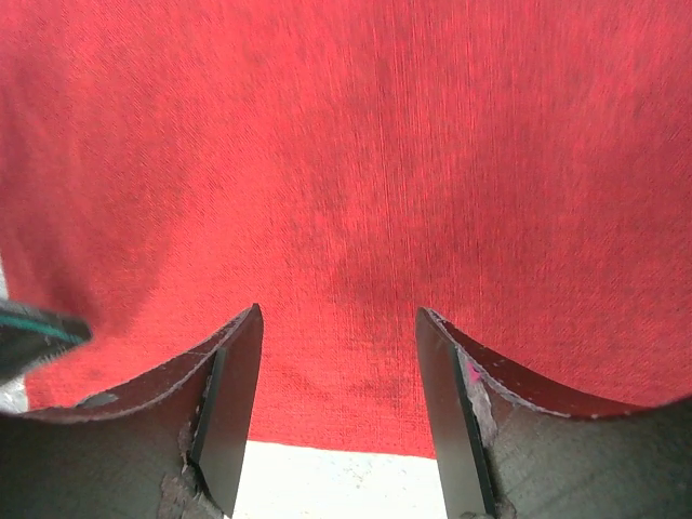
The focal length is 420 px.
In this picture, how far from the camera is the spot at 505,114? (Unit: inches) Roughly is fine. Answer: ~6 inches
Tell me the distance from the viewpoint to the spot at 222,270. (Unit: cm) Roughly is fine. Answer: ~20 centimeters
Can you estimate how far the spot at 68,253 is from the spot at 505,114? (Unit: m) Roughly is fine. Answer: ~0.23 meters
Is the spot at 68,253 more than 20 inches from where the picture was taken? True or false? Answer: false
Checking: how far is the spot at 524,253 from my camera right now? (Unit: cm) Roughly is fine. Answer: ~16 centimeters
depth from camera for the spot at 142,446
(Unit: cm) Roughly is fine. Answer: ~6 centimeters
